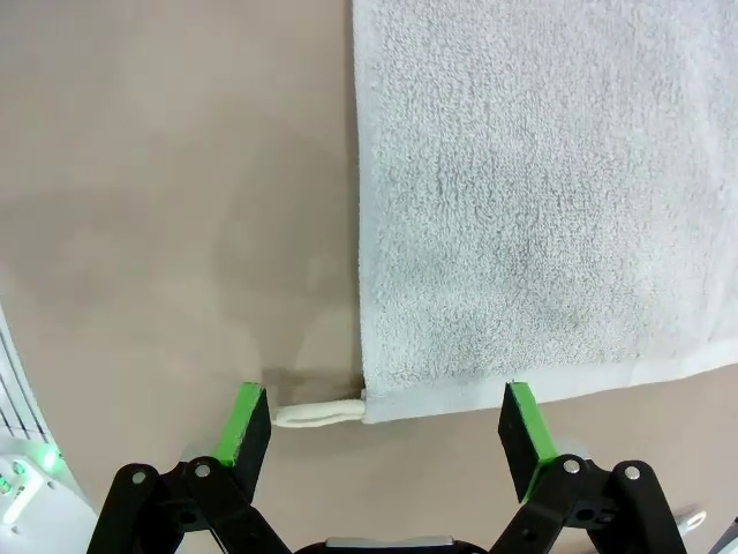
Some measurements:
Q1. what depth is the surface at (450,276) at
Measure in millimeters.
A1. The surface at (450,276) sits about 144 millimeters away.

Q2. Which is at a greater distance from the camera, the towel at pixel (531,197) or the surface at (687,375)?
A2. The surface at (687,375) is the more distant one.

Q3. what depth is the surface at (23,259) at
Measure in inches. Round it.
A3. 5 inches from the camera.

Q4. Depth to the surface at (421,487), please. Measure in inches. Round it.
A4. About 7 inches.

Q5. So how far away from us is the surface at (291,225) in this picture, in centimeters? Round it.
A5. About 13 centimeters.

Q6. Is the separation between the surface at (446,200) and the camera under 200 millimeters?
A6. Yes

